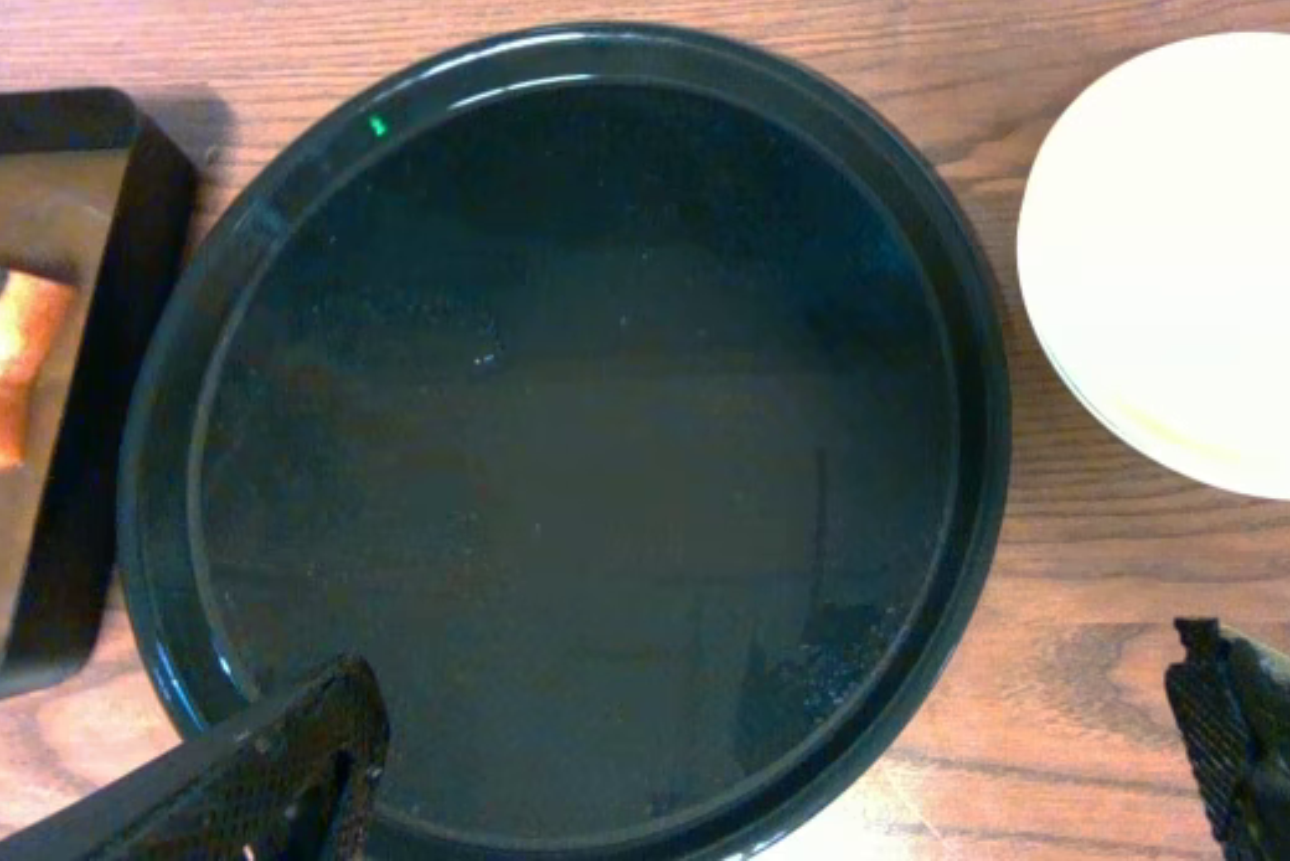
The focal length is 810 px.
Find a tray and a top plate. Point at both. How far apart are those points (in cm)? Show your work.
Tray: at (566, 393), depth ≈ 33.4 cm
Top plate: at (1283, 251), depth ≈ 31.7 cm
Offset across the image ≈ 29.3 cm
Depth offset = 33.4 - 31.7 = 1.7 cm
Straight-line distance = √(offset across the image² + depth offset²) = √(29.3² + 1.7²) = 29.3 cm
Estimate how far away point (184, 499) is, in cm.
33.4
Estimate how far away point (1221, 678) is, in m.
0.086
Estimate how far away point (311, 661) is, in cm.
31.5
